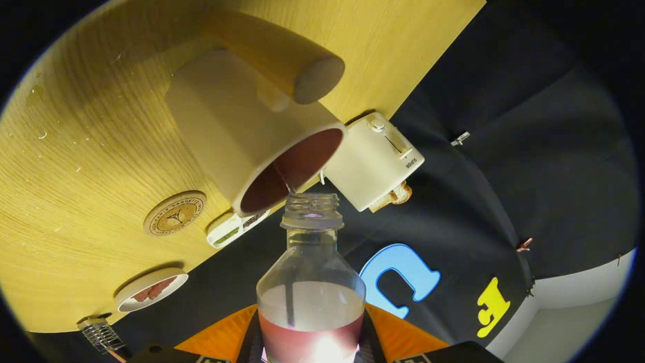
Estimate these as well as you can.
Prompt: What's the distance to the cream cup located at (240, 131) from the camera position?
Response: roughly 87 mm

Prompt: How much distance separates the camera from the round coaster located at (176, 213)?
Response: roughly 221 mm

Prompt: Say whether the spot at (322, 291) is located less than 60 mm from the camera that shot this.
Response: no

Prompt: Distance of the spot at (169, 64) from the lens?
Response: roughly 102 mm

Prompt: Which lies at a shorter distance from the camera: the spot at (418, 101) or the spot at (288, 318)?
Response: the spot at (288, 318)

